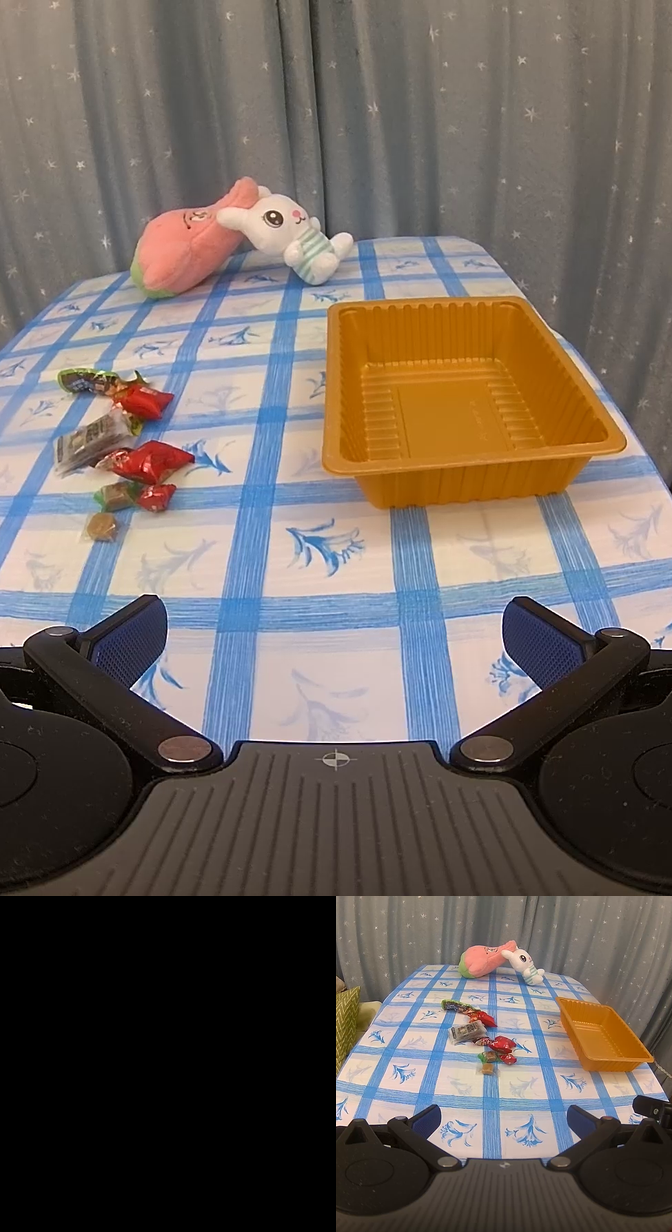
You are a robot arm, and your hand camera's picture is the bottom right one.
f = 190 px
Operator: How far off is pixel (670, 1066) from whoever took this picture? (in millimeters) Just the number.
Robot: 1026
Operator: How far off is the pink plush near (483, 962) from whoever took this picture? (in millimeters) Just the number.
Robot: 639
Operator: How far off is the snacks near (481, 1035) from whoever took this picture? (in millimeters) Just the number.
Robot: 435
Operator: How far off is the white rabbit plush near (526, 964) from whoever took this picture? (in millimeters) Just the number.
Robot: 650
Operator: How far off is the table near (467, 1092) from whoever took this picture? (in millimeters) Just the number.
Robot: 335
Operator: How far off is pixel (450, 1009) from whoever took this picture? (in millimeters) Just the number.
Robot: 523
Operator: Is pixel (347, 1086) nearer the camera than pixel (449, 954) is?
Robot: Yes.
